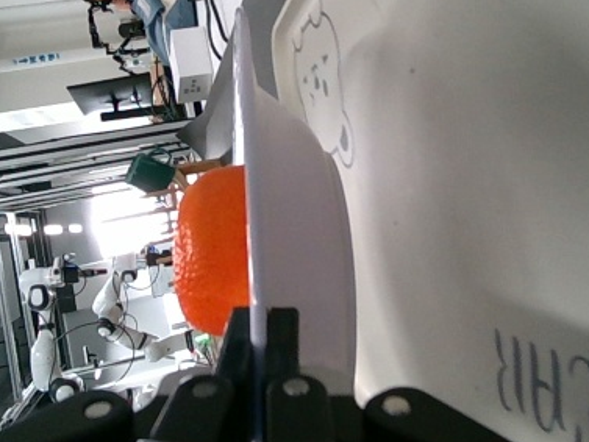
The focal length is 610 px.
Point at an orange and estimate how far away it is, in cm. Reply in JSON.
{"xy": [210, 241], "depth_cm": 20.6}
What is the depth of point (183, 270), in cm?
21.2
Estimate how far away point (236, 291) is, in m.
0.199
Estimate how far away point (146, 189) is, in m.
1.099
